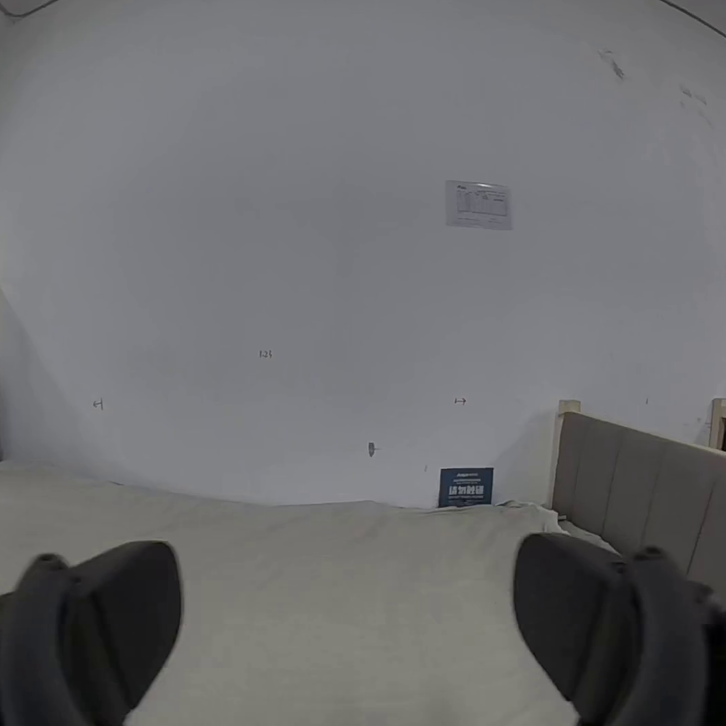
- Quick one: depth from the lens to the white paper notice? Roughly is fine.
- 1176 millimeters
